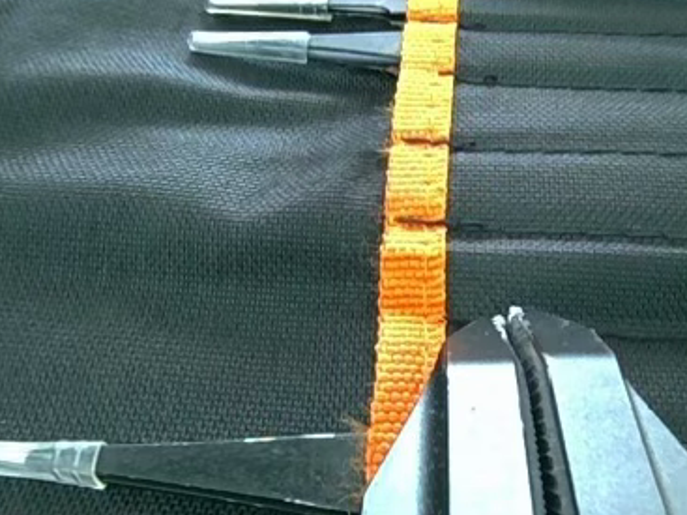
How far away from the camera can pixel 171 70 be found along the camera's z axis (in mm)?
144

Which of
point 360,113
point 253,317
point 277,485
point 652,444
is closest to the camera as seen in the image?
point 652,444

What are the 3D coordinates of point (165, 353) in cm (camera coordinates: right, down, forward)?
(-2.7, 1.5, 11.5)

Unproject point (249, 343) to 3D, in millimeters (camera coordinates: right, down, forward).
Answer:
(-14, 13, 114)

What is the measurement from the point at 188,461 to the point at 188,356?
0.020 m

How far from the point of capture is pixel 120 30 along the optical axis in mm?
152

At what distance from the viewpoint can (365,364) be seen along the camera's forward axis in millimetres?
106

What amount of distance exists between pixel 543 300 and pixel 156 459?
2.31 inches

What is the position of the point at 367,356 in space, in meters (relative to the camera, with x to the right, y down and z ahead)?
(0.004, 0.014, 0.107)

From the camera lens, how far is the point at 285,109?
0.138m

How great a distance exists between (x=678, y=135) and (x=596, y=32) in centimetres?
3.3

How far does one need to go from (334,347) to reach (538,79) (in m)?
0.066

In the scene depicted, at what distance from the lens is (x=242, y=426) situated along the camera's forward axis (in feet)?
0.349

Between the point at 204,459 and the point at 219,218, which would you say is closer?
the point at 204,459

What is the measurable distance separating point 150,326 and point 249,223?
0.072 ft

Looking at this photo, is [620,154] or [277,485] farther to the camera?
[620,154]

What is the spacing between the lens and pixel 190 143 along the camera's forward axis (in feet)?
0.432

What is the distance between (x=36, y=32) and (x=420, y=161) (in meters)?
0.082

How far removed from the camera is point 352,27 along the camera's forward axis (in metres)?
0.150

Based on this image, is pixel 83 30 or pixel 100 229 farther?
pixel 83 30

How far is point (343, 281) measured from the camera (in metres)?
0.115

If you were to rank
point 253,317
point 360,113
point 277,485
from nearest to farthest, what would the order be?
1. point 277,485
2. point 253,317
3. point 360,113

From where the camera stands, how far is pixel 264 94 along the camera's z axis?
0.140 metres
